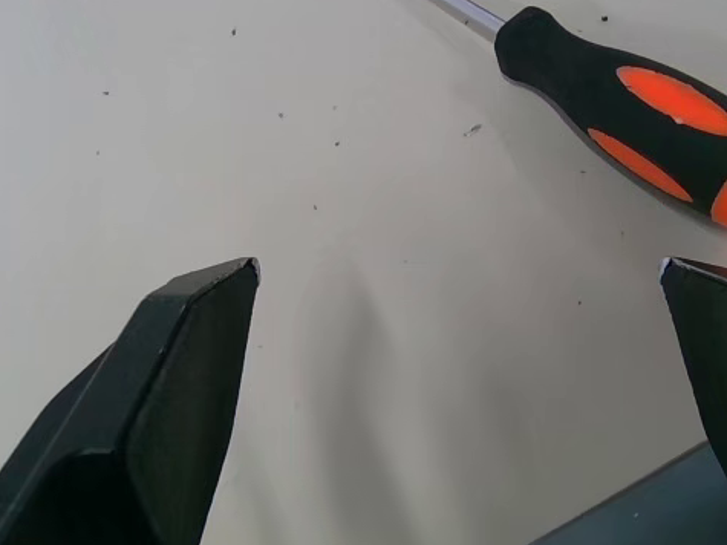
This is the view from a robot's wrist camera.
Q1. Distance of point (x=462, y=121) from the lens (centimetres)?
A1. 15.4 centimetres.

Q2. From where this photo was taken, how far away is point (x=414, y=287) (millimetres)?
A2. 141 millimetres.

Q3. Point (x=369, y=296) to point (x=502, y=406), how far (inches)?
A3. 1.6 inches.

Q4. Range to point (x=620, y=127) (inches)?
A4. 5.0 inches.

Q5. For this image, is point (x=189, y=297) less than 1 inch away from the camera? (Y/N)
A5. N.

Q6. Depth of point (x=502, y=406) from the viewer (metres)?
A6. 0.122 metres.

